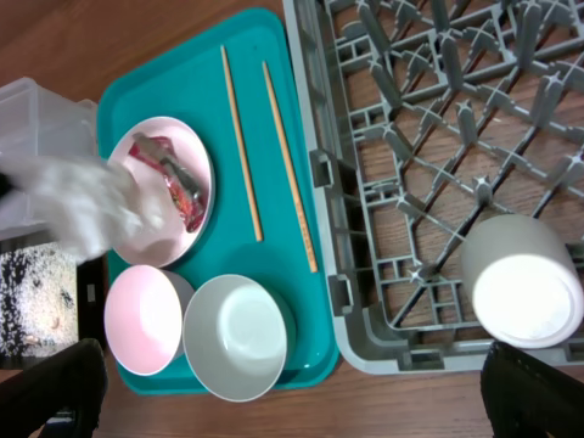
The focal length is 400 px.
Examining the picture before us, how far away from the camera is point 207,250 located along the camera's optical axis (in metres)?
0.459

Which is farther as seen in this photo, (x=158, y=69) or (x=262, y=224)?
(x=158, y=69)

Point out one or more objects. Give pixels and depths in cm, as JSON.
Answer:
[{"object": "white cup", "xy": [521, 286], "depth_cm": 20.5}]

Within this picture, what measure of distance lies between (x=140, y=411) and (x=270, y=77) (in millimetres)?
431

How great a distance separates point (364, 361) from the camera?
26.4 centimetres

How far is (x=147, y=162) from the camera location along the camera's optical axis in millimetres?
474

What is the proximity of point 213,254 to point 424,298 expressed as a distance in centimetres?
23.6

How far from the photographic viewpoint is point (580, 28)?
0.297 metres

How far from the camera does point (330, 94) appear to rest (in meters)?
0.346

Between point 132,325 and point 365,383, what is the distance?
28.0 cm

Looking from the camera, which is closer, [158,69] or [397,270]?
[397,270]

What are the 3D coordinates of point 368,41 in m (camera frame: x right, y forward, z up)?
(0.074, 0.379, 0.171)

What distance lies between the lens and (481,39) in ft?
1.072

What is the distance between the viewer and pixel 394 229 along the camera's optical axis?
358mm

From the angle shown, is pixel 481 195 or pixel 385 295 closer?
pixel 481 195

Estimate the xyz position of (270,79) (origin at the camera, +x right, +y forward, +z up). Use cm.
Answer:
(-2.3, 43.6, 15.4)

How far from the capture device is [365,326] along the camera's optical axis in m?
0.299

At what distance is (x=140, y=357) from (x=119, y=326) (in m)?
0.045
